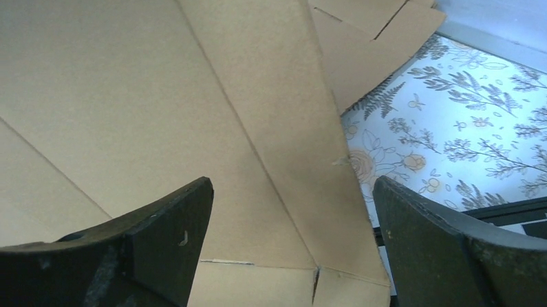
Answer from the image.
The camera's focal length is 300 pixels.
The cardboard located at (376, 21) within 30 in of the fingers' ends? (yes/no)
yes
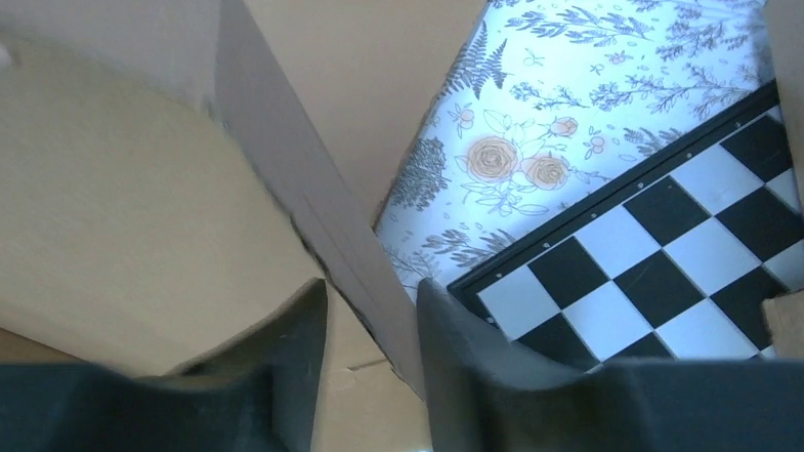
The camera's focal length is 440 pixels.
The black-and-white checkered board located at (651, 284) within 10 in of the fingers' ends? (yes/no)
yes
